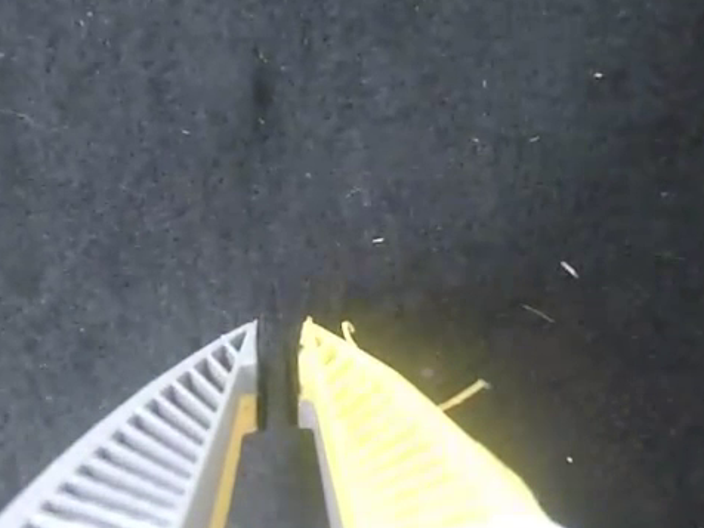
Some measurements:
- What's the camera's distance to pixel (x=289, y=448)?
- about 13.3cm
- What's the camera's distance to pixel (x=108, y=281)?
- about 13.7cm
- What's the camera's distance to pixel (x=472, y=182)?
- about 13.1cm
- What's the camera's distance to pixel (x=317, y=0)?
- about 13.5cm
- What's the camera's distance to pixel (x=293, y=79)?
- about 13.5cm
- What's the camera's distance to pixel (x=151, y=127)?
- about 13.7cm
